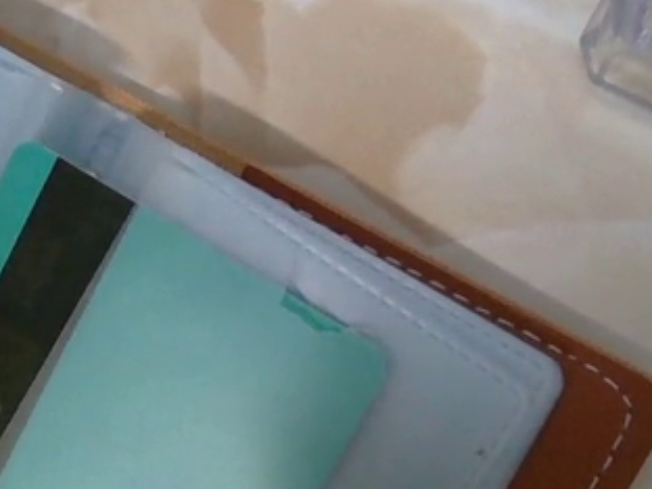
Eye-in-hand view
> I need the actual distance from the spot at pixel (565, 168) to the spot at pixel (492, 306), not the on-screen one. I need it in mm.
about 19 mm
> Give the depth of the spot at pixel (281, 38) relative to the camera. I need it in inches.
about 4.3 in
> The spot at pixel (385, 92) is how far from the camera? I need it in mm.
about 106 mm
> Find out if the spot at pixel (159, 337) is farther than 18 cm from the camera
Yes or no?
no
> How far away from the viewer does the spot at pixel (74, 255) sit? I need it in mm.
about 100 mm
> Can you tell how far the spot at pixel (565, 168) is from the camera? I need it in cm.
about 10.0 cm
